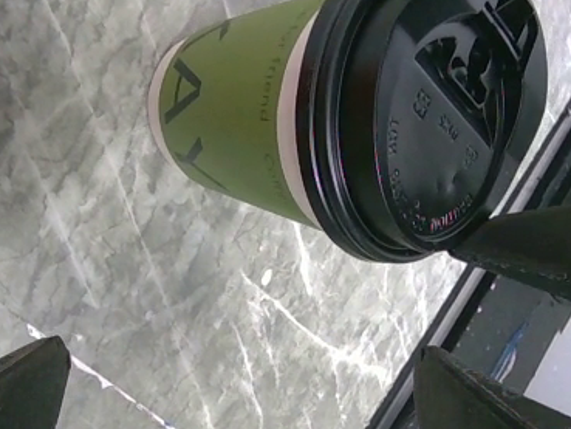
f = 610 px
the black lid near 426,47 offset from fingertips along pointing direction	6 centimeters
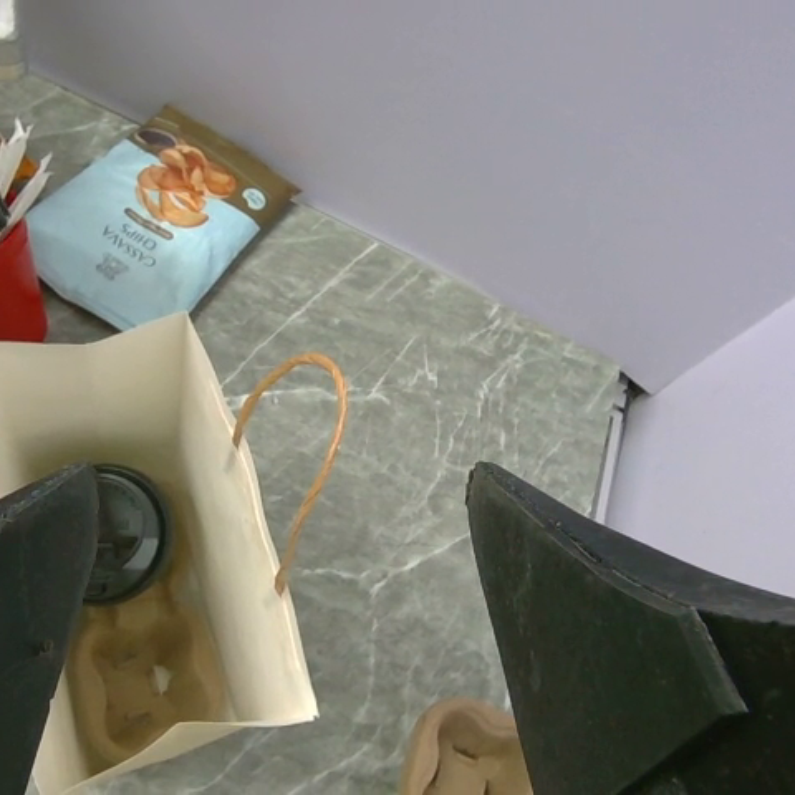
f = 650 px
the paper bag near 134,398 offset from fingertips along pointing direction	16 centimeters
